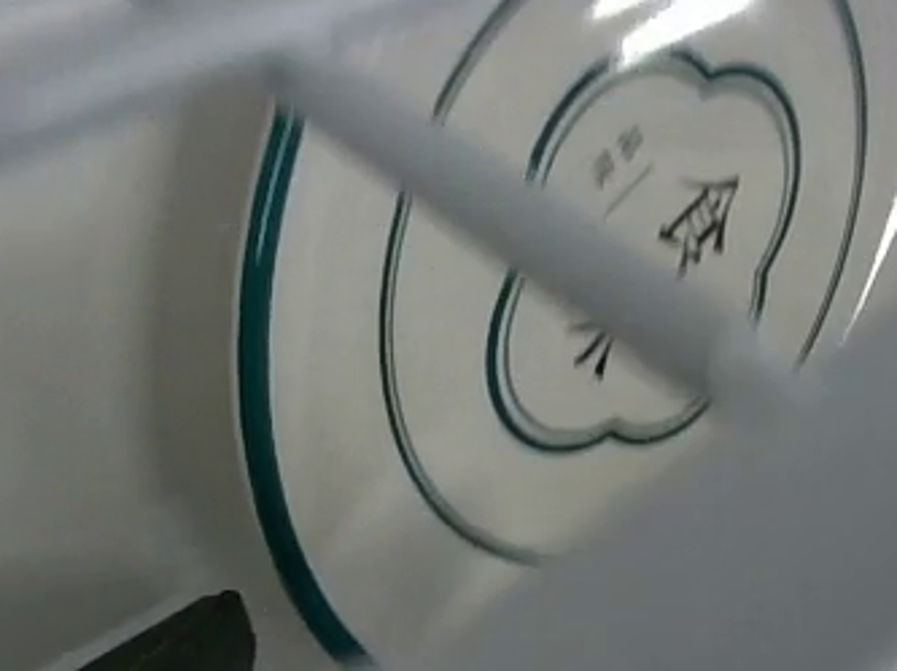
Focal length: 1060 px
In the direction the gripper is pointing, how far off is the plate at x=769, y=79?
approx. 9.3cm
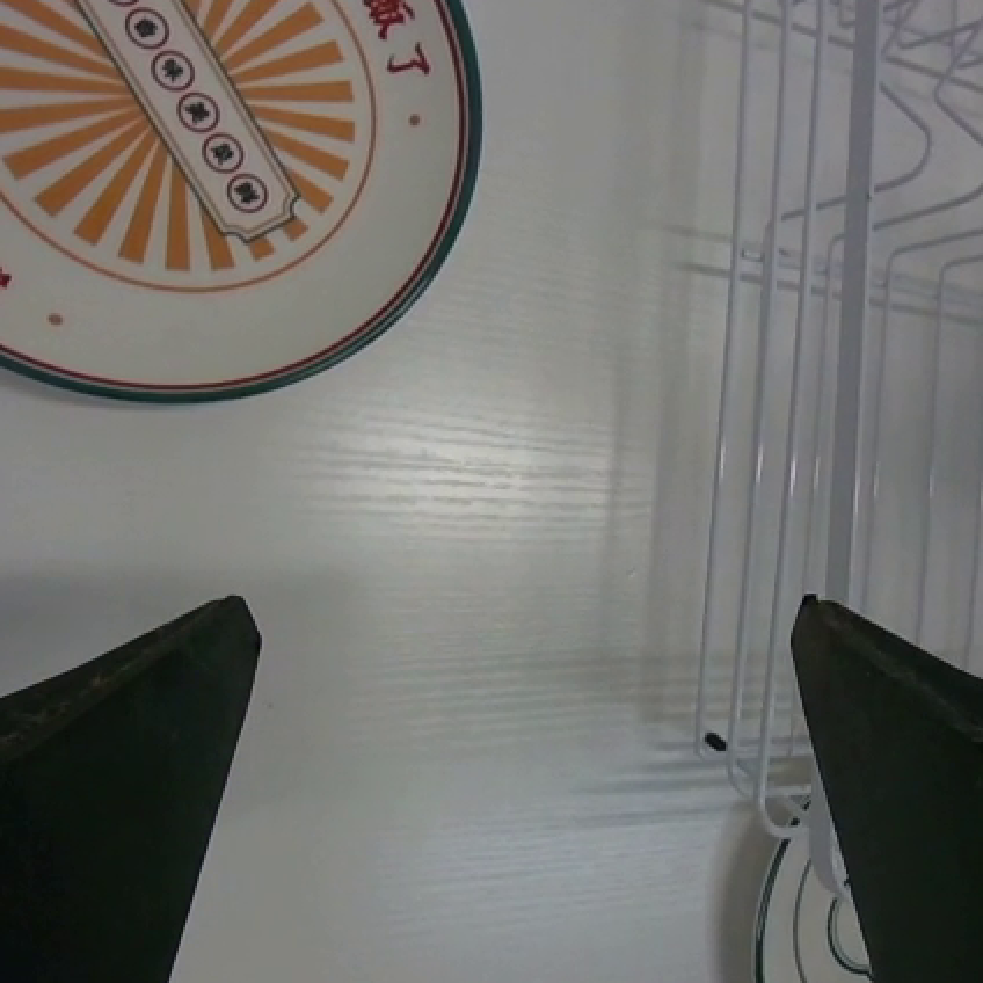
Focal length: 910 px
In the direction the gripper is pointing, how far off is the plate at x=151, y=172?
approx. 17.9cm
